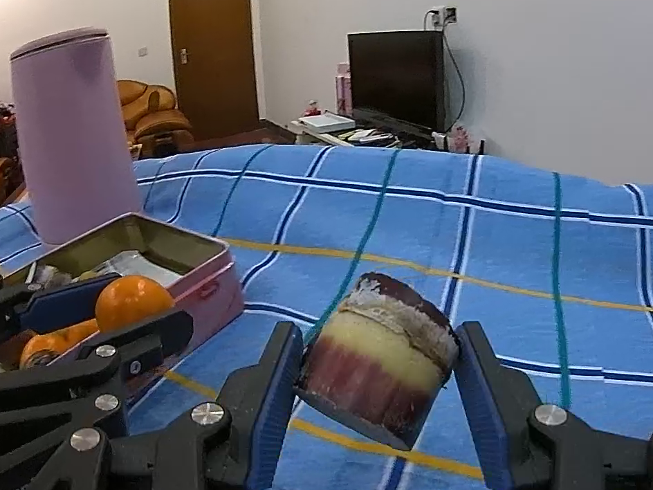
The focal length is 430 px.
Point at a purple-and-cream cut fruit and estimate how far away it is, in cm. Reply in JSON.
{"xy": [375, 369], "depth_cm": 9.4}
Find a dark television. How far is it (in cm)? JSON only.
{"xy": [395, 66], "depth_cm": 191.5}
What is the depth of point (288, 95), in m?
3.608
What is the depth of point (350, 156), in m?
0.421
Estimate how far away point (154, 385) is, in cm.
21.6
